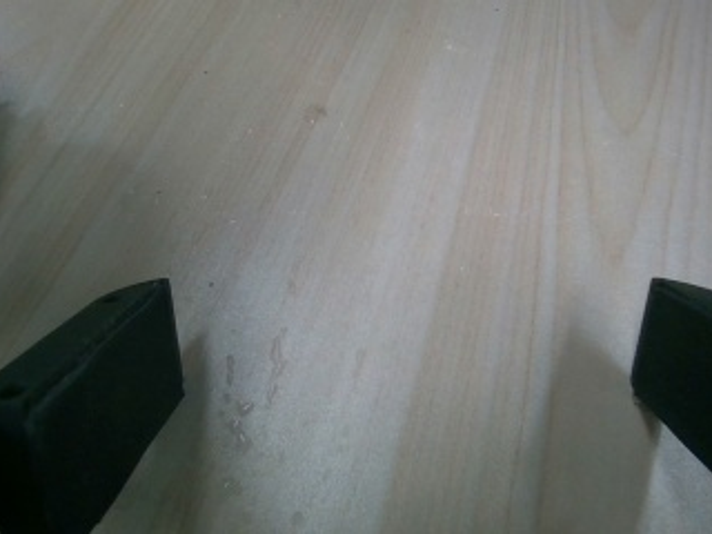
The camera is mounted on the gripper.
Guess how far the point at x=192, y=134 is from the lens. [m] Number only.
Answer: 0.127
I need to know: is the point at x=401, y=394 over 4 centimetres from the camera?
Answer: yes
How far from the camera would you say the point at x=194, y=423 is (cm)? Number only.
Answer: 9.4
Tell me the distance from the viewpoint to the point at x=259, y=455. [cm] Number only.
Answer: 9.1
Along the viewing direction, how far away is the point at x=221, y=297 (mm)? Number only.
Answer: 106
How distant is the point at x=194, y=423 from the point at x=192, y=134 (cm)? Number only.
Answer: 7.4
